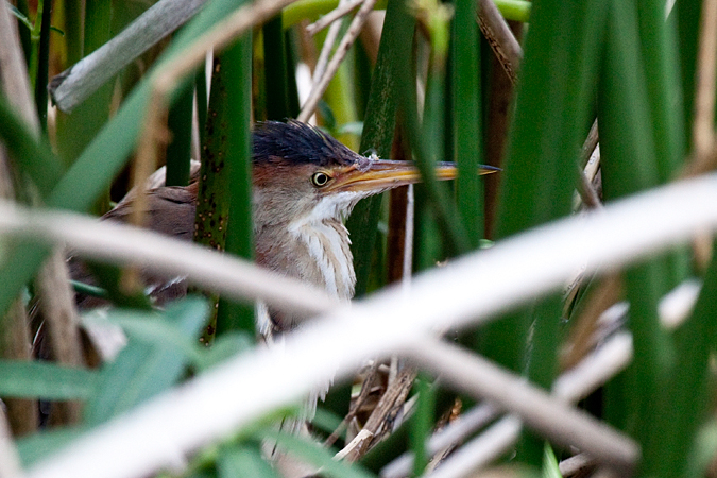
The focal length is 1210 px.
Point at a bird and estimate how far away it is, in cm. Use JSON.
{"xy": [291, 206], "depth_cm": 38.8}
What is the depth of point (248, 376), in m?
0.195
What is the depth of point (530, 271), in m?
0.197
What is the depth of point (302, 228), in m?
0.389
